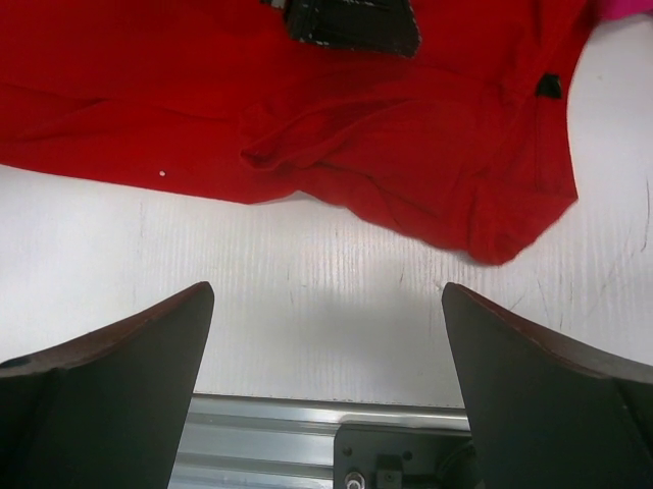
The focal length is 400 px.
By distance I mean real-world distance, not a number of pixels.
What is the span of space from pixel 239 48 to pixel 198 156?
0.093 m

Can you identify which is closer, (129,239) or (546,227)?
(546,227)

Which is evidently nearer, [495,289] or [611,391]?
[611,391]

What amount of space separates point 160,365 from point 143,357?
0.037ft

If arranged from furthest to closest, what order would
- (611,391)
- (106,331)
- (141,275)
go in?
(141,275) > (106,331) > (611,391)

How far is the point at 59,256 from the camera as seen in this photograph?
13.23 inches

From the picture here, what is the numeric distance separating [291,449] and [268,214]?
0.174 meters

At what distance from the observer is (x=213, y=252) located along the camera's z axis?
314 mm

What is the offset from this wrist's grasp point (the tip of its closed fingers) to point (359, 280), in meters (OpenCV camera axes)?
(0.023, 0.006, 0.137)

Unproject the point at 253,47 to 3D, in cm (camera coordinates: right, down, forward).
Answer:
(-6.1, -16.1, 31.0)

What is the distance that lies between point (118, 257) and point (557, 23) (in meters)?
0.379

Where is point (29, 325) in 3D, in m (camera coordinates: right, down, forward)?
(-0.257, 0.066, 0.329)

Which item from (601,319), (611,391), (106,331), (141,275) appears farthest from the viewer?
(141,275)

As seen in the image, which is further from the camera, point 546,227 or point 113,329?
point 546,227

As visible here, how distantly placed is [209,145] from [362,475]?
274 mm

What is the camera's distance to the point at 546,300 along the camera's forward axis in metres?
0.265

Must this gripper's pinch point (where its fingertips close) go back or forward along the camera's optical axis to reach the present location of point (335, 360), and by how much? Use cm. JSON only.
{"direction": "forward", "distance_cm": 13.4}

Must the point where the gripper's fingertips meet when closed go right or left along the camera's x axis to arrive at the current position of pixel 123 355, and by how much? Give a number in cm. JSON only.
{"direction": "left", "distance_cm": 4.4}

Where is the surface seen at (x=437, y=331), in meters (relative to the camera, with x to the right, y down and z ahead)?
(0.075, 0.058, 0.274)

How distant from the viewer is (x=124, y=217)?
13.20 inches

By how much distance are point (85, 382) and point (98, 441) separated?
1.4 cm

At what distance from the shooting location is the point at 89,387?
73mm

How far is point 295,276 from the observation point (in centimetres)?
29.5

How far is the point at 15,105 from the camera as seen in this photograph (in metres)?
0.339

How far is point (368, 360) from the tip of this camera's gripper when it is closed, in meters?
0.147

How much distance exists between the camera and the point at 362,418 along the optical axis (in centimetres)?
27.5

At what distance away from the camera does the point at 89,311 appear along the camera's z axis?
12.83 inches
